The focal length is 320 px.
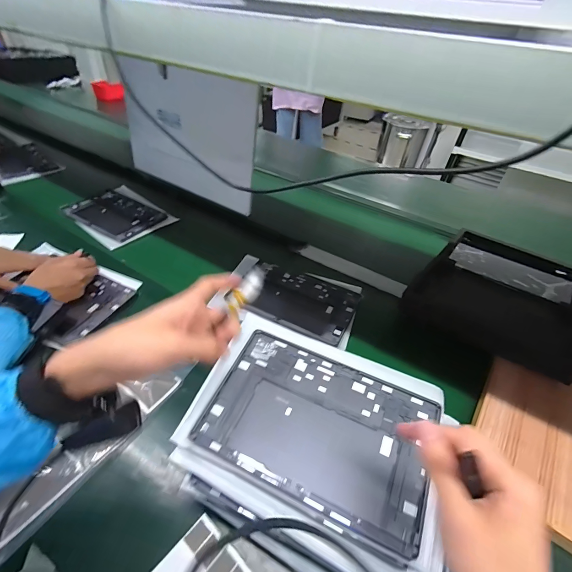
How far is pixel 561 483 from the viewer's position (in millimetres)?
425

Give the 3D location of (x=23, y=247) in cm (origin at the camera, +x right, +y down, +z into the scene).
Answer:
(-63.3, -9.1, 75.7)

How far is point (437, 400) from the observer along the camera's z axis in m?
0.402

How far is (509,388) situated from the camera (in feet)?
1.747

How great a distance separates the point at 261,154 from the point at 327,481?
2.715 metres

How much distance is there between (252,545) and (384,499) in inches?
6.77

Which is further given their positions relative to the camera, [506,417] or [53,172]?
[53,172]

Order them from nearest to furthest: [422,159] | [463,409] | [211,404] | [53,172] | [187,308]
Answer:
[187,308] < [211,404] < [463,409] < [53,172] < [422,159]

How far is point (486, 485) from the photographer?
0.685 feet

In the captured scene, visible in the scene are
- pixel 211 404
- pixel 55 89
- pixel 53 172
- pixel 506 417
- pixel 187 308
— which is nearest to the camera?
pixel 187 308

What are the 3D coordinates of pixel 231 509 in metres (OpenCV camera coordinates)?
(-0.060, 0.243, 0.334)

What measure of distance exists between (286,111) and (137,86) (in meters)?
2.089

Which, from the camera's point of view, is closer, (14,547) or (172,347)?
(172,347)

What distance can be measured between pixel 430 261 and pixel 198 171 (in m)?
0.572

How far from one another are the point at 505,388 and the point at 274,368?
0.395m

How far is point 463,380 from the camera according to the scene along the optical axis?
0.596 metres

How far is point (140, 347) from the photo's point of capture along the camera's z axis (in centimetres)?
24.4

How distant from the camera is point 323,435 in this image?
36.7 cm

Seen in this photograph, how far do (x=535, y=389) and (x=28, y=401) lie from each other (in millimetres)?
671

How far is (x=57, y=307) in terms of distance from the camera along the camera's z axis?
570 mm

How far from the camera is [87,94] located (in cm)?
193.9

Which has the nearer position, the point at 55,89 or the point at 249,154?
the point at 249,154

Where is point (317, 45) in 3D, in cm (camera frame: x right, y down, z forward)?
(2.6, -20.0, 28.1)
